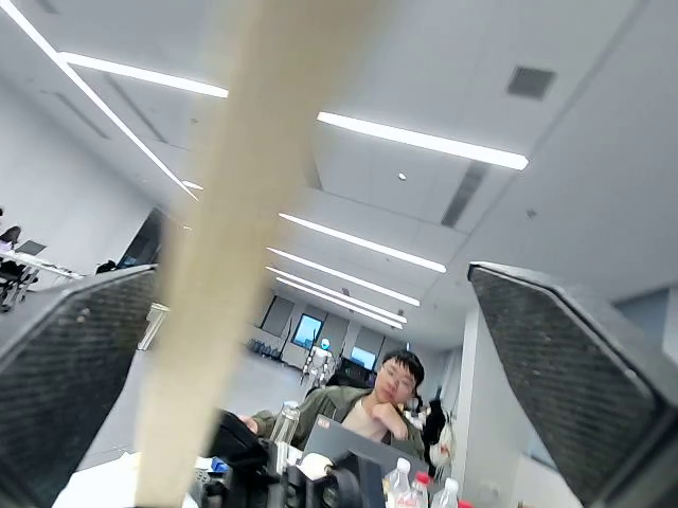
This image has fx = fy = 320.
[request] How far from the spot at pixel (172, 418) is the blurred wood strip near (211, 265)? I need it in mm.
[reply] Looks like 79 millimeters.
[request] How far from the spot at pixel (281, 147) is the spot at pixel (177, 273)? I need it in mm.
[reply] Looks like 40 millimeters.
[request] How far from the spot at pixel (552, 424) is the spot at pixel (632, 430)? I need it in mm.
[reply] Looks like 20 millimeters.
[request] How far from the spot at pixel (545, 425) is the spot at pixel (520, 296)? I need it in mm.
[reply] Looks like 26 millimeters.
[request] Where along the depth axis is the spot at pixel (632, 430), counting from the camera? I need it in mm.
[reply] The depth is 42 millimeters.
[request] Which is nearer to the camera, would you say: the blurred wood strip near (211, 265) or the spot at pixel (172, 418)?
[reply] the blurred wood strip near (211, 265)
